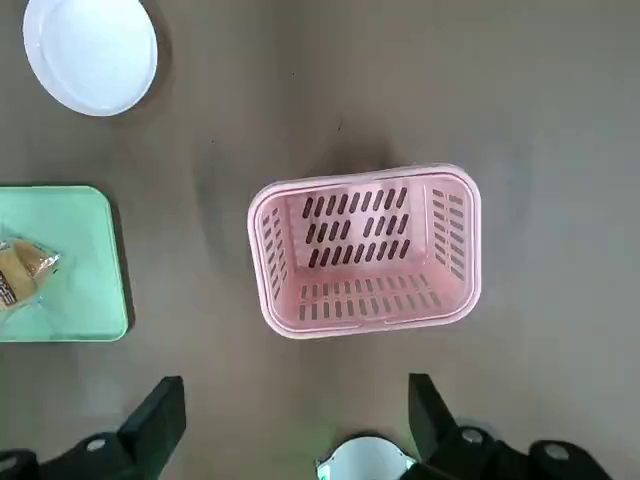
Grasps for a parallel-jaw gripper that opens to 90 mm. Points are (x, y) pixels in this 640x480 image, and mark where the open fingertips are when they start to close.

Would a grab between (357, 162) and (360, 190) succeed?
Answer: Yes

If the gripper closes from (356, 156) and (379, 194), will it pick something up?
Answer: No

